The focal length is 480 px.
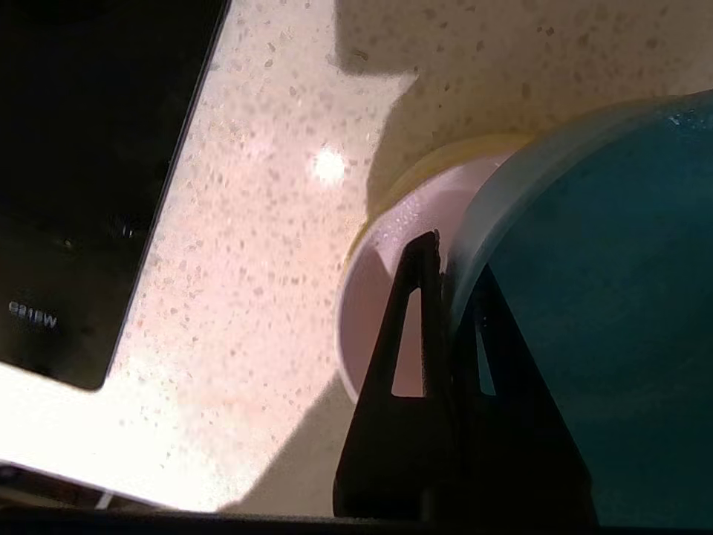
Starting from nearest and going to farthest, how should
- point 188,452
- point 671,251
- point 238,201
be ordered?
1. point 671,251
2. point 238,201
3. point 188,452

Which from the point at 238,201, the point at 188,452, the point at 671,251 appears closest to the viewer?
the point at 671,251

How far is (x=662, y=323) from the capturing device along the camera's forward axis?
15.8 centimetres

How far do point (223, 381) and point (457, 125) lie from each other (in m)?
0.186

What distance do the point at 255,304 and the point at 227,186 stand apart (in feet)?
0.204

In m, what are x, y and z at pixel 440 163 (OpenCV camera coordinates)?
(0.033, -0.041, 0.188)

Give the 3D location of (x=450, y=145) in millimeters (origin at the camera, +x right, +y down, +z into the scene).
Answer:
(38, -49, 192)

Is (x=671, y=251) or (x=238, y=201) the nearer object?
(x=671, y=251)

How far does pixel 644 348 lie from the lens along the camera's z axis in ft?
0.528

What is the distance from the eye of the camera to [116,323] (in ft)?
0.816

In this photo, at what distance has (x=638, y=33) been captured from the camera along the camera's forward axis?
0.166 metres

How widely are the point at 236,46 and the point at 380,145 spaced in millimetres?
64

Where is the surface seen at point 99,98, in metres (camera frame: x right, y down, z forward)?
(-0.096, -0.063, 0.188)

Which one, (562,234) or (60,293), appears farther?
(60,293)

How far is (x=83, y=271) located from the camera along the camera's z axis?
23.1cm

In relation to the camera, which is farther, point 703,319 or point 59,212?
point 59,212

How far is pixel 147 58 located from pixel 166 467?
0.254m

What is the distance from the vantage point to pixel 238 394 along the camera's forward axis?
0.279m

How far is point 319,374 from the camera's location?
266 mm

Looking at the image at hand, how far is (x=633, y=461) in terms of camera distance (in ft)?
0.497

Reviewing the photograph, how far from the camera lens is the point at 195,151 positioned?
0.202 metres

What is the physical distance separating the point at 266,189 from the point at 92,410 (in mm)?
186

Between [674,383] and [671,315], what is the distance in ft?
0.077
